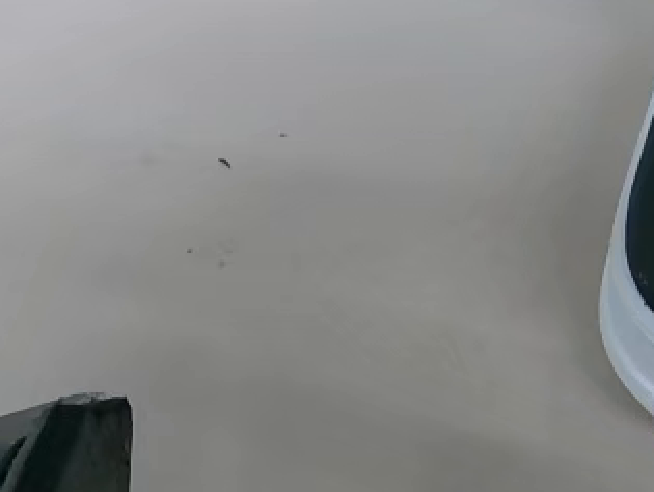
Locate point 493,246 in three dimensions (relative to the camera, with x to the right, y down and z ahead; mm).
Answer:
(37, 0, 185)

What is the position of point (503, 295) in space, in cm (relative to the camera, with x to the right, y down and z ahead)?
(3.8, 1.1, 17.4)

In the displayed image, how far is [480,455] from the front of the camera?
14.8cm

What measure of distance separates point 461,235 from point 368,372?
1.66 inches

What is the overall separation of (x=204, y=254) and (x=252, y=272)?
1.6cm

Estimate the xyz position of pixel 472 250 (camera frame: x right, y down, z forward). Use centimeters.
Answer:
(3.3, 0.1, 18.6)

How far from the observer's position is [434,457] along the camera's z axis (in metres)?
0.150

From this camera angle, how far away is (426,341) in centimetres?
17.1

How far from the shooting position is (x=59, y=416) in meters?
0.078

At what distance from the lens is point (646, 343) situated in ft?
0.489

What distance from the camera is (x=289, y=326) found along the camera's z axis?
18.4 centimetres

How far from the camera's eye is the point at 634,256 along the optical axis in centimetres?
15.9

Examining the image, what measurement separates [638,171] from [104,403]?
0.434 feet

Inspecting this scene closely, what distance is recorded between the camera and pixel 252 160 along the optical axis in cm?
23.2

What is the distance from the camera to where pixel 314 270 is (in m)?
0.195
